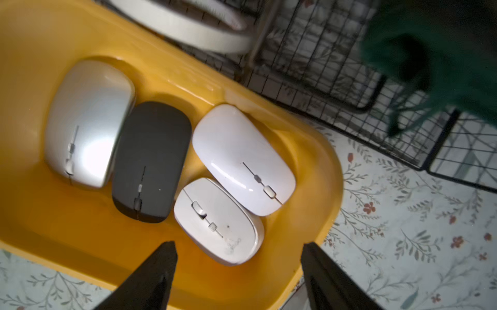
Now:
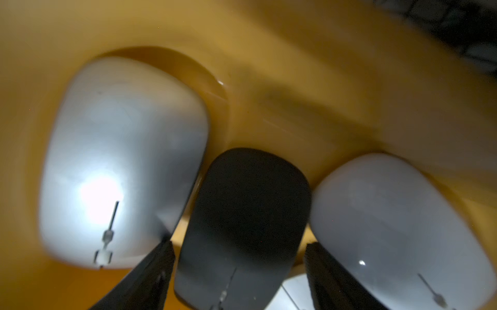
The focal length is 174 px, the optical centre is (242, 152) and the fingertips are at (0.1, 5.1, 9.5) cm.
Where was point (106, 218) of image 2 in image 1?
[72, 137]
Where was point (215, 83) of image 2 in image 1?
[138, 72]
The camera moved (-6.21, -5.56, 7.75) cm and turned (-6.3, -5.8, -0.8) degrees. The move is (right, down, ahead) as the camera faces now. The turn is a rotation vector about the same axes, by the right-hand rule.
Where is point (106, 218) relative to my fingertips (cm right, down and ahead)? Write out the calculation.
Match in image 1: (72, 137)
Lens distortion: small, but non-square pixels can throw off triangulation
Depth ≈ 7.7 cm
Right of the camera ≈ -6.0 cm
Down from the camera ≈ 2.7 cm
From the fingertips = (right, down, depth) - fingertips = (-6.0, 2.7, 7.7) - (0.1, 5.1, 9.5) = (-6.1, -2.4, -1.8) cm
Would closing now pinch that exact spot? no
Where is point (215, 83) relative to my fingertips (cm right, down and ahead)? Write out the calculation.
Match in image 1: (138, 72)
Lens distortion: small
With the camera's turn undone = (138, 72) rotated by (6.3, 5.8, 0.8) degrees = (157, 51)
Shift in x = 157 - 215 = -58 px
Pixels from centre = 157 - 242 = -85 px
Depth = (focal length * move right - pixels from centre * move ahead) / shift = (174 * (-6.21) - (-85) * 7.75) / (-58) = (-1080.54 - (-658.75)) / (-58) = -421.79 / (-58) = 7.3 cm
Right of the camera ≈ -1.1 cm
Down from the camera ≈ -2.7 cm
From the fingertips = (right, down, depth) - fingertips = (-1.1, -2.7, 7.3) - (0.1, 5.1, 9.5) = (-1.2, -7.8, -2.2) cm
Would closing now pinch that exact spot? no
